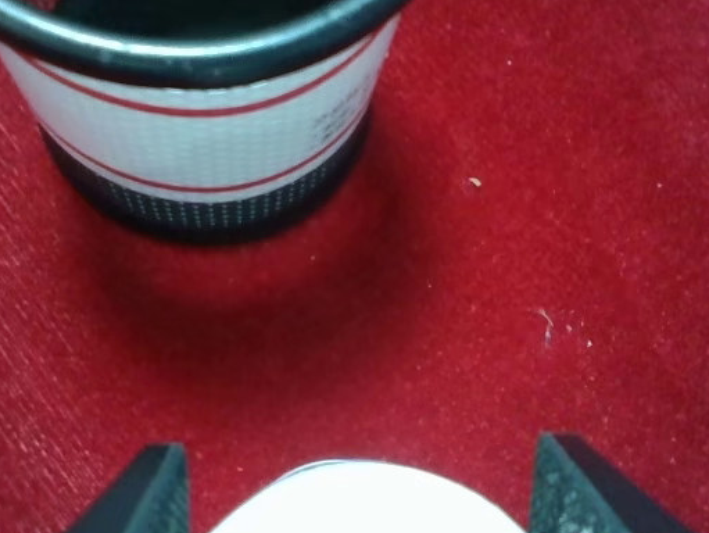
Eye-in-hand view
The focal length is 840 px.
Estimate the real-world distance between pixel column 228, row 172 and pixel column 663, row 195.
12.1 cm
Estimate the real-world distance between pixel column 458, row 2 and pixel column 505, row 304.
8.2 cm
Estimate the real-world distance between pixel column 206, row 458 and pixel column 631, row 379.
10.5 cm
How far does the camera sit from pixel column 228, row 172?
16.2 cm
How far into the scene is pixel column 124, row 337, counting from the camera?
19.6 cm
Find the distance between pixel column 206, row 458 and the camera.
19.2 cm
Tell me the distance from the camera to pixel column 458, row 2.
22.9 cm
